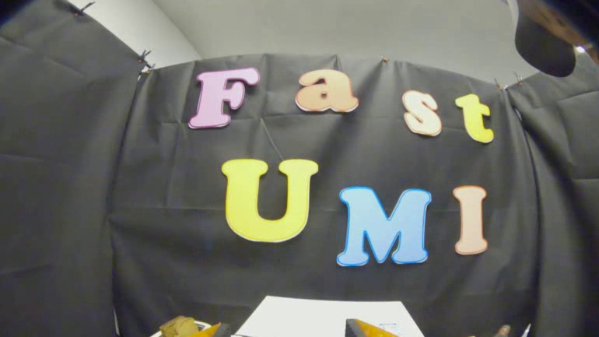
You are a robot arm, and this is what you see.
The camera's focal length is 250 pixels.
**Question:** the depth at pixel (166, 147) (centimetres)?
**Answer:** Roughly 95.3 cm from the viewpoint.

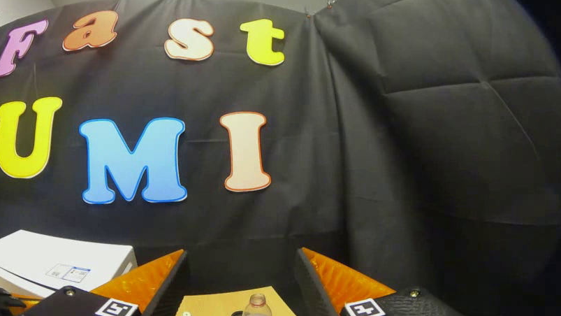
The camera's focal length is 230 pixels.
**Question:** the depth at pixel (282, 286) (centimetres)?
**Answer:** Roughly 71.7 cm from the viewpoint.

